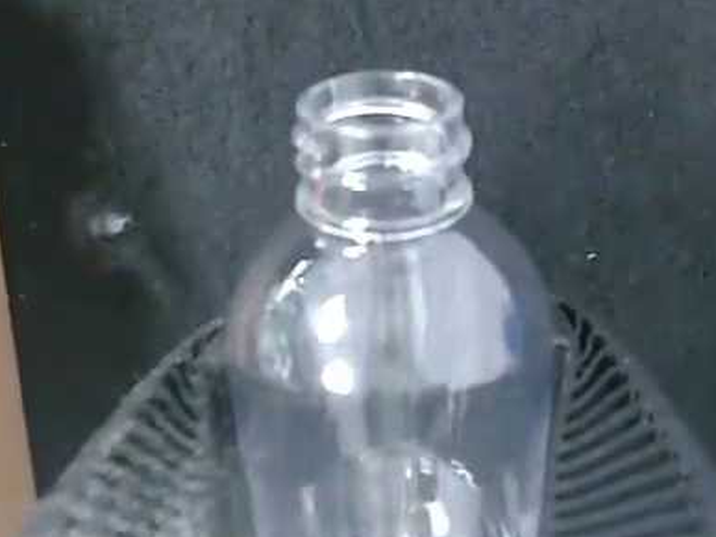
How far is the spot at pixel column 283, row 217 from me, looking through this camera?

18.4 centimetres

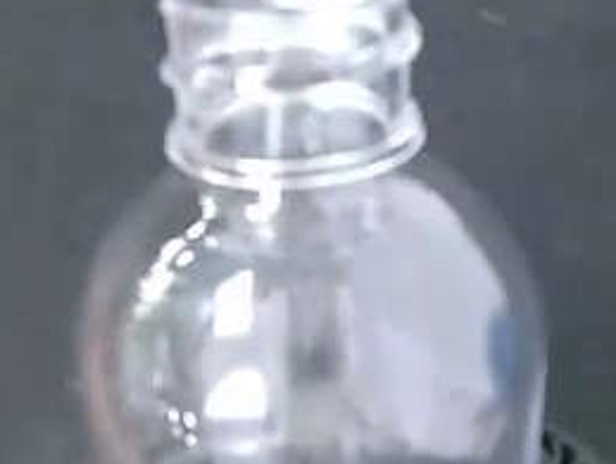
How far is the spot at pixel column 55, row 217 from me, looking through this camera?

20.3 centimetres

